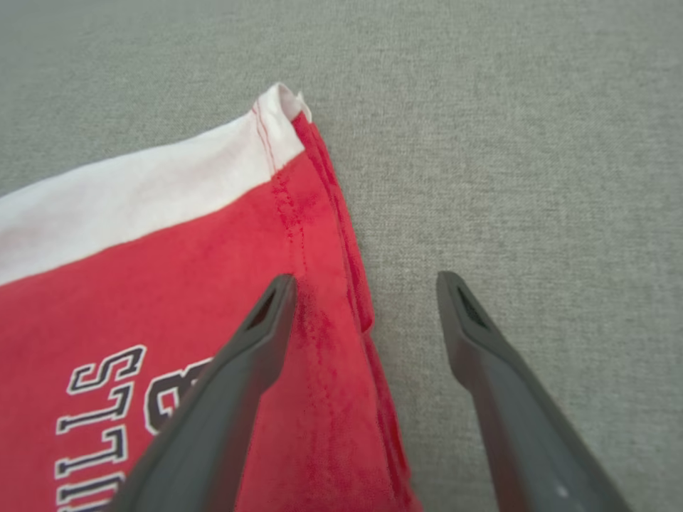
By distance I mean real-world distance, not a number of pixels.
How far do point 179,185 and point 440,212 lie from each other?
3.81 inches

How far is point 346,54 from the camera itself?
16.2cm

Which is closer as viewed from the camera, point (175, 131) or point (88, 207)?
point (88, 207)

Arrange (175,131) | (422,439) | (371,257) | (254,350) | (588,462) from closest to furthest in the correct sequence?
1. (588,462)
2. (254,350)
3. (422,439)
4. (371,257)
5. (175,131)

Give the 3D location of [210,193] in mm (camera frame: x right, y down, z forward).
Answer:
(-49, -24, 132)

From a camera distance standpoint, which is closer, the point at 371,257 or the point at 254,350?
the point at 254,350

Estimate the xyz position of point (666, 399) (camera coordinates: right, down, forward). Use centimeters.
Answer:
(9.4, 4.2, 9.5)

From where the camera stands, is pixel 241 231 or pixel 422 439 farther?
pixel 241 231

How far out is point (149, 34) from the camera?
195 millimetres

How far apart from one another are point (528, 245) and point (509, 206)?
16mm

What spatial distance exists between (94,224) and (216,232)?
48mm

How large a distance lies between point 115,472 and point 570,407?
0.437 feet

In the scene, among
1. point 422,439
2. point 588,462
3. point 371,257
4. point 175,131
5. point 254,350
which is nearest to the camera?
point 588,462

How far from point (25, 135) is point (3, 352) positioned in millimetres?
118

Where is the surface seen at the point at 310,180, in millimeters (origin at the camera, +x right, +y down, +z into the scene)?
(-11, -26, 123)

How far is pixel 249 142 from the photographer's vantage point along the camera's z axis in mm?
130

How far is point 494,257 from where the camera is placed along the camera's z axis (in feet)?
0.382

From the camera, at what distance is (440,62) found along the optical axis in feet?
0.495

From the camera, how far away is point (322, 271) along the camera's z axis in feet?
0.377

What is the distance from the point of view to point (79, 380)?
0.114m

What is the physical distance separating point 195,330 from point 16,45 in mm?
251

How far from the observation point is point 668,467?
0.090 metres

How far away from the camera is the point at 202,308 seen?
4.65 inches
